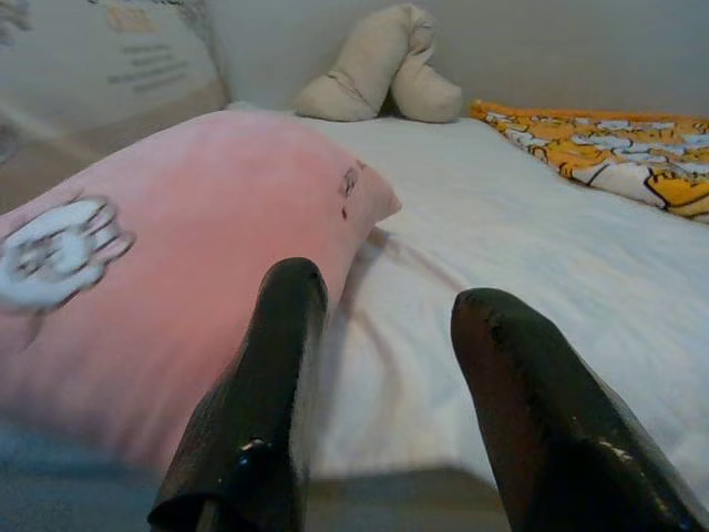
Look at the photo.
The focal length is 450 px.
> Is it more than 0.6m from the camera to point (172, 320)? Write 1 for yes and 0 for no.
0
> Which is closer to where the photo was taken from, point (157, 348) or point (258, 258)?
Point (157, 348).
> Depth of point (209, 206) from the viewer? Give it in m.
0.305m.
> distance from camera to point (679, 220)? Give it in m.
0.677m.
> Compute the depth of point (388, 490) in camera coordinates. Give it in m.
0.334m.
> How much distance lies between point (133, 407) and point (172, 320), point to point? Give it in m.
0.047m.
> how far apart point (258, 258) and point (388, 490)
Give it in m.
0.197m.
> is point (133, 407) closer than 0.1m to the camera
Write 1 for yes and 0 for no.
0
